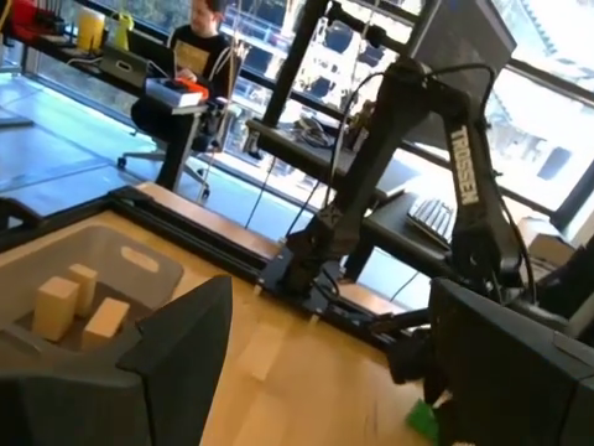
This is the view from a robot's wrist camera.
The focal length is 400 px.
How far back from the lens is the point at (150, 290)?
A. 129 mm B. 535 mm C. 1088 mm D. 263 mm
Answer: B. 535 mm
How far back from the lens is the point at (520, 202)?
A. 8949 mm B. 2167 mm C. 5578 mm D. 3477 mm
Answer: D. 3477 mm
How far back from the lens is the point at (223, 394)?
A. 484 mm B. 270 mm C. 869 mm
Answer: A. 484 mm
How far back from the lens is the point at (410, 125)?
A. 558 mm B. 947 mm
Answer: A. 558 mm
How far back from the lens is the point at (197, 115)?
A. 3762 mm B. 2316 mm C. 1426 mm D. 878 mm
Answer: B. 2316 mm
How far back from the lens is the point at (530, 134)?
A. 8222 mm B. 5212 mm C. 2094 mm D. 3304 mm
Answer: D. 3304 mm
